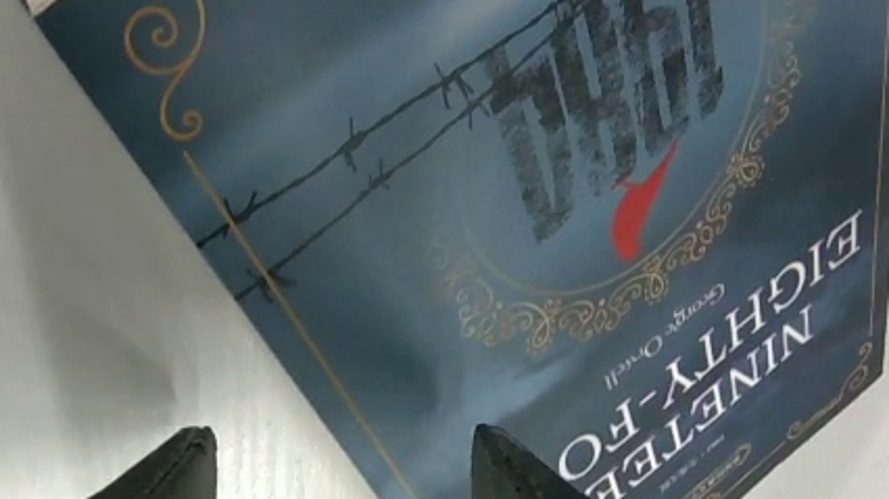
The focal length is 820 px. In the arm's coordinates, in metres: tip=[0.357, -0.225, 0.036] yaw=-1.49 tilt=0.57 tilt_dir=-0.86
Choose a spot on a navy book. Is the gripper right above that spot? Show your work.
Navy book: pixel (518, 124)
Spot straight below the gripper: (337, 443)
Offset right in the image ≈ 0.032 m
Offset up in the image ≈ 0.056 m
Image right, in the arm's axes = (cos(yaw), sin(yaw)) = (cos(-1.49), sin(-1.49)) = (0.081, -0.997)
Image up, in the arm's axes = (-sin(yaw), cos(yaw)) = (0.997, 0.081)
Move = offset right × image right + offset up × image up = 0.032 × (0.081, -0.997) + 0.056 × (0.997, 0.081) = (0.058, -0.027) m
New position = tip + move = (0.357, -0.225) + (0.058, -0.027) = (0.415, -0.252) m
Length of the move = √(0.058² + (-0.027)²) = 0.064 m
Lined up (within 0.02 m)? 0.064 ≥ 0.02, so no
